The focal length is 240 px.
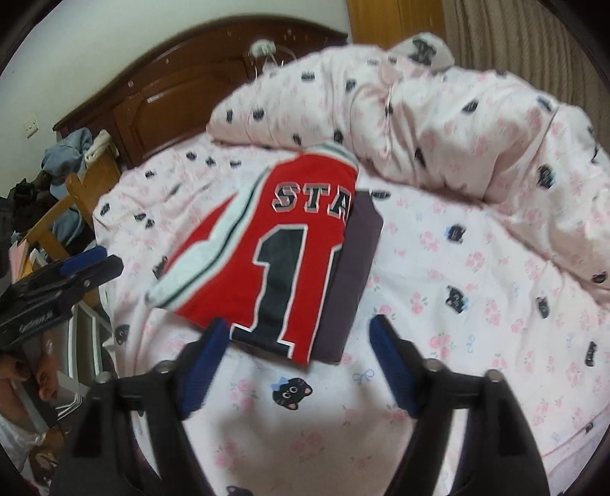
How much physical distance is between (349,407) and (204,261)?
0.600ft

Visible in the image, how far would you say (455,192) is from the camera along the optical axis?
0.306 metres

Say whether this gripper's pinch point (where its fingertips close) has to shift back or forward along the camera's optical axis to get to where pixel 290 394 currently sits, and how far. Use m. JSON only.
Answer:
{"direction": "forward", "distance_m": 0.037}

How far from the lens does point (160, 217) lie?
1.100 feet

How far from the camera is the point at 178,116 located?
2.711ft

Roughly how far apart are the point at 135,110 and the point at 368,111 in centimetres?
101.2

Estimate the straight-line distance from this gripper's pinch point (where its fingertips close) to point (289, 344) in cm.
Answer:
4.1

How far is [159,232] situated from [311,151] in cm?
25.0

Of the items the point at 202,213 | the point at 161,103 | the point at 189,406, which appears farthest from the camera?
the point at 161,103

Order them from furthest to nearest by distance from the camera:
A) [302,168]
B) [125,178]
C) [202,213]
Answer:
[125,178], [202,213], [302,168]

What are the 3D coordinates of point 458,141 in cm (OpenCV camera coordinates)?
(20.4, -14.8, 22.3)

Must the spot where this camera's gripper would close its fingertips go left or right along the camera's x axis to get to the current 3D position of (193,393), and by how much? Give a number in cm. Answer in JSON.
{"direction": "left", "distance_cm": 4.0}

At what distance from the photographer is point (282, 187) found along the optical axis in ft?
0.772

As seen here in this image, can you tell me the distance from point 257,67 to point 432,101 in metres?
1.005

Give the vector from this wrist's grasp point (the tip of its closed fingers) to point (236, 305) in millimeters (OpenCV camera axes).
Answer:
(-53, 4, 58)

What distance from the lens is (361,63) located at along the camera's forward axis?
13.98 inches

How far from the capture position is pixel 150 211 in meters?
0.378

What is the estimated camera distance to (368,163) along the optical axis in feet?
1.260

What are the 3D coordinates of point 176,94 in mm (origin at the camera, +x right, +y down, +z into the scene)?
(-560, -733, 764)

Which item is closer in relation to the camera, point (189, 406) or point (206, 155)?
point (189, 406)

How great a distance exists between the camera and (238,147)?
55.6 centimetres

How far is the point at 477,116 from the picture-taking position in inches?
7.61

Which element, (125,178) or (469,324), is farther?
(125,178)

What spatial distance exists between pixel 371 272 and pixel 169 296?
213mm

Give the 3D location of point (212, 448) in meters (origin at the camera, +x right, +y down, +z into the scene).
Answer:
(-0.072, 0.159, 0.134)

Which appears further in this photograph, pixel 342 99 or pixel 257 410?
pixel 342 99

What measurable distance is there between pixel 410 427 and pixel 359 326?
10.7cm
